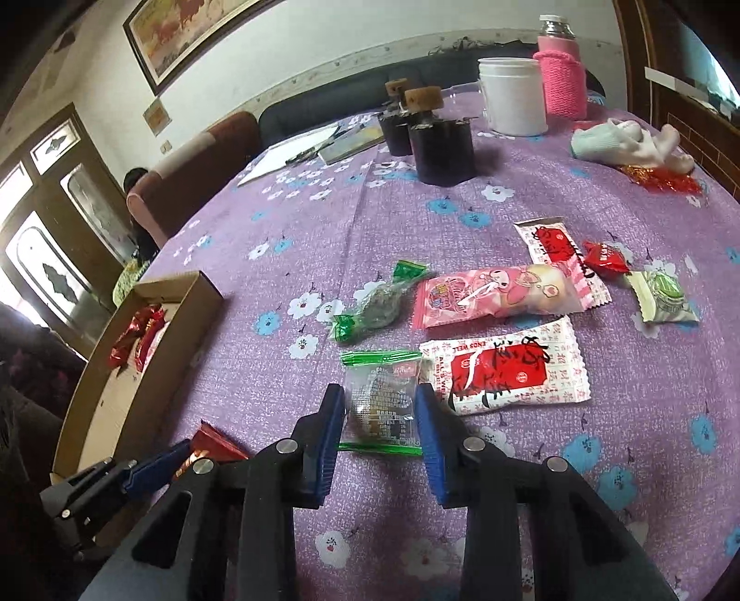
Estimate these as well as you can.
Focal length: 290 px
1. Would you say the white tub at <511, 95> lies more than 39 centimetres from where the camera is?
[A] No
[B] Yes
A
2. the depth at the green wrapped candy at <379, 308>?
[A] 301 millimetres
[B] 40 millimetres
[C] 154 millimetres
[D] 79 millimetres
C
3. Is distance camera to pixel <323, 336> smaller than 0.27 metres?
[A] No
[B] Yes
B
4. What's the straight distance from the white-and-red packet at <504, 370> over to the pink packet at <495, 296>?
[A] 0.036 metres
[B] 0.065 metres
A
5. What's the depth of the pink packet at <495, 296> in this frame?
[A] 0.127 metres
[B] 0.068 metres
A
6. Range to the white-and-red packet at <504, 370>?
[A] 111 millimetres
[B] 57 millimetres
A
